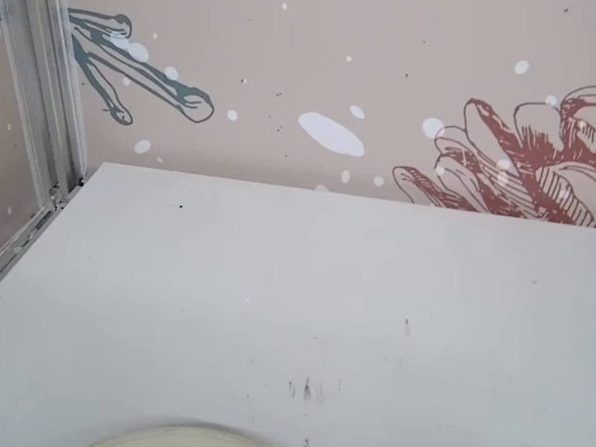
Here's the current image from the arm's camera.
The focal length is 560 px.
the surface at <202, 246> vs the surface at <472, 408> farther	surface at <202, 246>
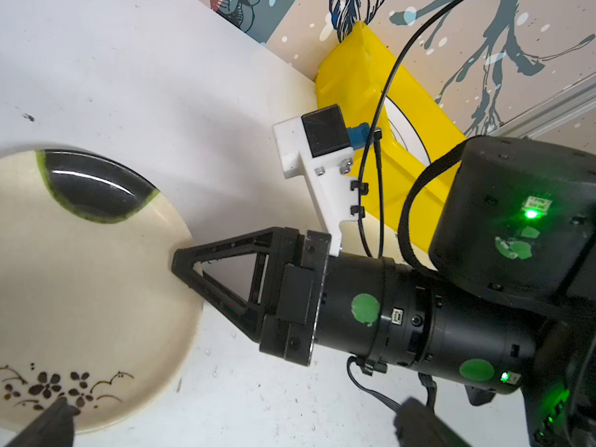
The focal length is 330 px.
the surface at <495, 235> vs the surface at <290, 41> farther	surface at <290, 41>
